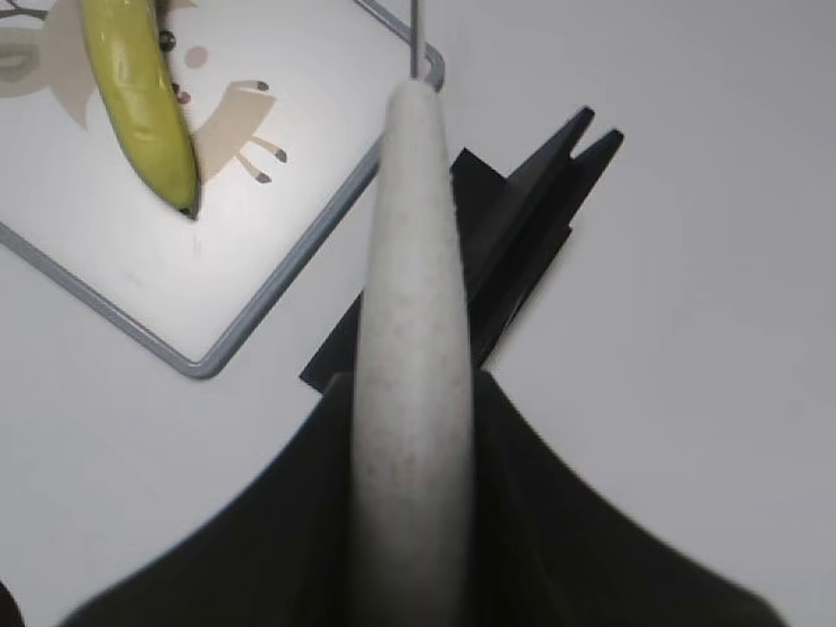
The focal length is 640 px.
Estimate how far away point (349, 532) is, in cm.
8.8
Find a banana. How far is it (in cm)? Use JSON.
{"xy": [120, 26], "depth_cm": 30.6}
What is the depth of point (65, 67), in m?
0.331
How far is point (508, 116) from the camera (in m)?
0.369
